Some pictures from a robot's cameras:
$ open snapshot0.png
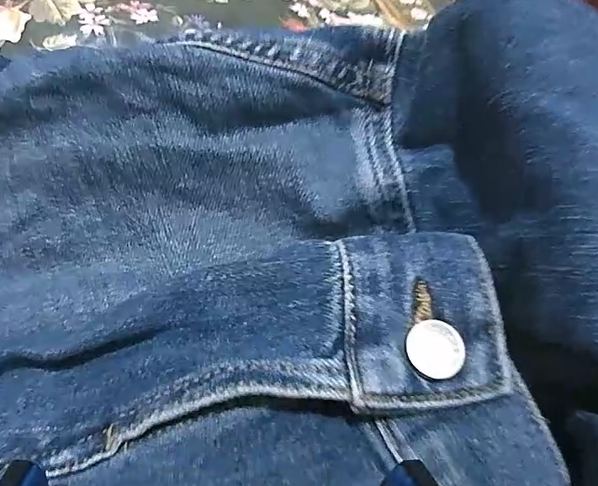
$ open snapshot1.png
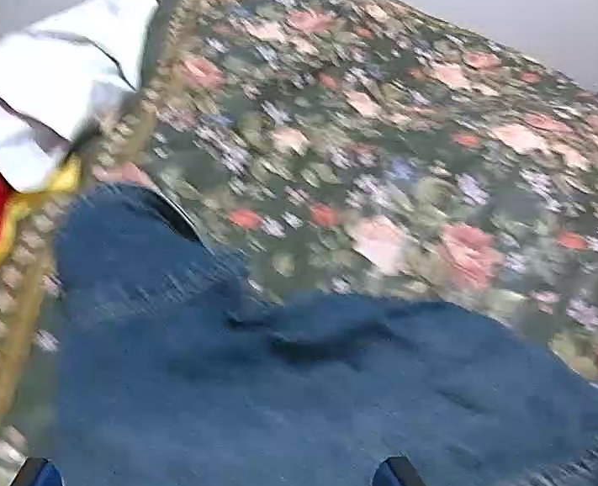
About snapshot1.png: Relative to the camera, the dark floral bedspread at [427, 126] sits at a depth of 46.6cm.
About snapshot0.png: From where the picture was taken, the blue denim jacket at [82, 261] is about 16.3cm away.
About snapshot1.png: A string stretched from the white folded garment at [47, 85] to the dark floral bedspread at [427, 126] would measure 38.8cm.
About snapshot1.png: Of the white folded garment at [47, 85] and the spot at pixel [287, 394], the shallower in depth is the spot at pixel [287, 394].
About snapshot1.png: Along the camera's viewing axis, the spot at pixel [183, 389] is 19.6cm out.
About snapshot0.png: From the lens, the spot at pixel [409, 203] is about 18.0cm away.
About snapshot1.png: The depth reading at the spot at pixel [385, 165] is 42.5cm.
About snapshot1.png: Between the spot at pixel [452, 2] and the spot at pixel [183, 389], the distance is 155.2cm.
